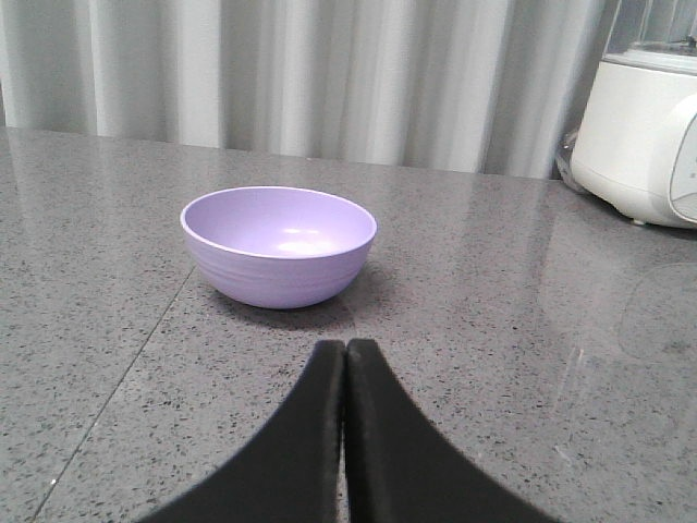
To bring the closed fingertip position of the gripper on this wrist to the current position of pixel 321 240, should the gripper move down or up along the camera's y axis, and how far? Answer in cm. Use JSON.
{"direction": "up", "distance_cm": 3.4}

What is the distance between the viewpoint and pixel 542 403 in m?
0.310

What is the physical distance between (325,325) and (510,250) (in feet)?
0.776

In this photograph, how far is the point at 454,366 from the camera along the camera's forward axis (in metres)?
0.335

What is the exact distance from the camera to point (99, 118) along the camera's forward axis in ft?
2.480

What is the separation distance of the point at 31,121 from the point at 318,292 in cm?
63.2

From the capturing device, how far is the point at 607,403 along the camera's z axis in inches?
12.43

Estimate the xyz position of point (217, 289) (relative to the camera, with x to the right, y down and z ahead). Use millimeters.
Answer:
(-95, 32, 394)

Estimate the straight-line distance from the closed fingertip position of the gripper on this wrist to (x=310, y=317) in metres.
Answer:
0.252

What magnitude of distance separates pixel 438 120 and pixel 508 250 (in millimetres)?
333

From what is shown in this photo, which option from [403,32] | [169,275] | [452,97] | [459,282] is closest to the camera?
[169,275]

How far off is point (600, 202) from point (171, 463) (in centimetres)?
61.9

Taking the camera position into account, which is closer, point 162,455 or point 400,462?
point 400,462

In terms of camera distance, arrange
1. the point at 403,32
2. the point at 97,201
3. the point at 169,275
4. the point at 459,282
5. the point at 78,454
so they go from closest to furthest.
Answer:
the point at 78,454
the point at 169,275
the point at 459,282
the point at 97,201
the point at 403,32

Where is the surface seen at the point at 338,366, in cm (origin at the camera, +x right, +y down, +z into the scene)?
(-0.2, 2.3, 10.2)

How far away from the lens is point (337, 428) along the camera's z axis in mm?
83

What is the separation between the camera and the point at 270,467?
0.230ft

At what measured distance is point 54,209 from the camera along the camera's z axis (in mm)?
504

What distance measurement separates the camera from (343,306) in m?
0.388

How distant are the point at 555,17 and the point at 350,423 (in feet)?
2.509

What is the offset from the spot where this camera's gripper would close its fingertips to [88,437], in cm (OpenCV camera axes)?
(-12.1, 6.0, 13.6)

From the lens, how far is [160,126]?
798mm

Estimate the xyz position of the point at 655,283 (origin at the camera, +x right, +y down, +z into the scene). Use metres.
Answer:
(0.268, 0.034, 0.478)

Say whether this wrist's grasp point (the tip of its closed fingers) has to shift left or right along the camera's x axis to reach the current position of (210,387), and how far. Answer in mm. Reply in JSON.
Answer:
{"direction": "left", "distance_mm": 75}

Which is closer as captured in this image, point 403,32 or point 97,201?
point 97,201

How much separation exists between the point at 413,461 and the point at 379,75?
0.715 m

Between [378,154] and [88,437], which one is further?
[378,154]
